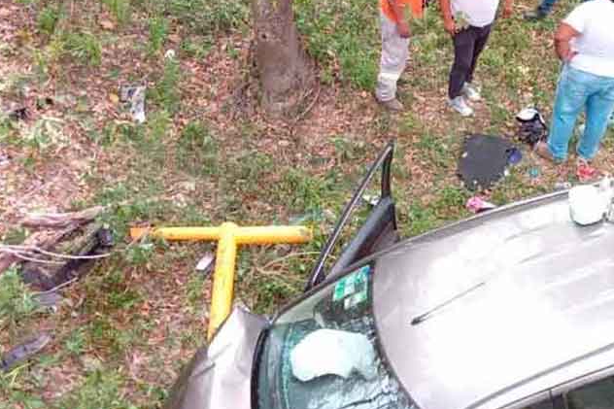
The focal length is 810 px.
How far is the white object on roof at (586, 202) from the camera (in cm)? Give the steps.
Endpoints: (588, 184), (588, 225)
True size ≈ 21.8 cm
Size in the image = 225 - 184 = 41 px
Depth = focal length · true size / size in the image = 810 · 21.8 / 41 = 430.7 cm
